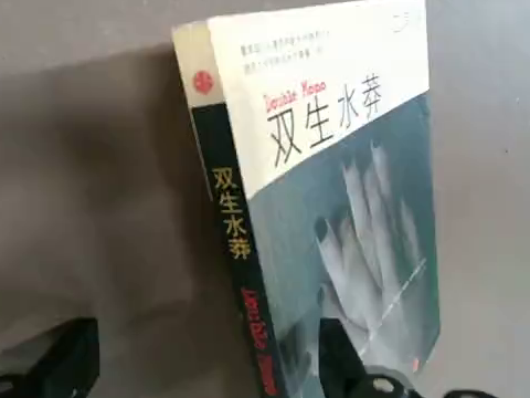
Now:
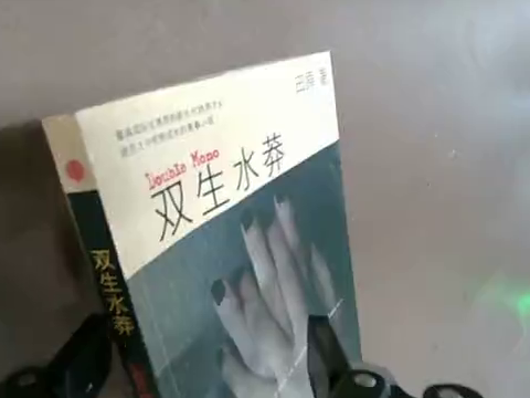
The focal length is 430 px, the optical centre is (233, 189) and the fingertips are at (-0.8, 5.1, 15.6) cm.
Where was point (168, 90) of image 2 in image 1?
[283, 12]
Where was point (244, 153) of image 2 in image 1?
[347, 89]
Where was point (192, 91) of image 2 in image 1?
[304, 17]
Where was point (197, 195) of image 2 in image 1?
[305, 125]
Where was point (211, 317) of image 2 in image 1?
[314, 254]
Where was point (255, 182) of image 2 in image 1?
[355, 122]
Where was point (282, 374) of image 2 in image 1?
[372, 325]
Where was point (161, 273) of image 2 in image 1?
[275, 200]
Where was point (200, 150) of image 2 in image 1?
[309, 80]
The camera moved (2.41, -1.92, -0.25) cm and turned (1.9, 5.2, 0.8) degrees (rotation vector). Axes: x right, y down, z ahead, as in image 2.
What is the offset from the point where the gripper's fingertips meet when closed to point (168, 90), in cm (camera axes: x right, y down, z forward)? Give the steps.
Match in image 1: (283, 12)
Lens distortion: small
Without the rotation = (283, 12) rotated by (-1.9, -5.2, -0.8) degrees = (241, 29)
Parallax in x = 241 - 168 = 73 px
Pixels from centre = 241 - 233 = 8 px
Depth = (focal length × move right - pixels from centre × move ahead) / parallax = (430 × 2.41 - 8 × (-0.25)) / 73 = (1036.3 - (-2)) / 73 = 1038.3 / 73 = 14.2 cm
Right of the camera = (x - centre x) × depth / focal length = (168 - 233) × 14.2 / 430 = -2.1 cm
Down from the camera = (y - centre y) × depth / focal length = (90 - 189) × 14.2 / 430 = -3.3 cm
From the fingertips = (right, down, depth) - fingertips = (-2.1, -3.3, 14.2) - (-0.8, 5.1, 15.6) = (-1.3, -8.4, -1.4) cm
Between the fingers? no
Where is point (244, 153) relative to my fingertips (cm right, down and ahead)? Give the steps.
Match in image 1: (347, 89)
Lens distortion: small
Without the rotation = (347, 89) rotated by (-1.9, -5.2, -0.8) degrees = (304, 104)
Parallax in x = 304 - 244 = 60 px
Pixels from centre = 304 - 233 = 71 px
Depth = (focal length × move right - pixels from centre × move ahead) / parallax = (430 × 2.41 - 71 × (-0.25)) / 60 = (1036.3 - (-17.75)) / 60 = 1054.05 / 60 = 17.6 cm
Right of the camera = (x - centre x) × depth / focal length = (244 - 233) × 17.6 / 430 = 0.5 cm
Down from the camera = (y - centre y) × depth / focal length = (153 - 189) × 17.6 / 430 = -1.5 cm
From the fingertips = (right, down, depth) - fingertips = (0.5, -1.5, 17.6) - (-0.8, 5.1, 15.6) = (1.3, -6.6, 2.0) cm
Between the fingers? no
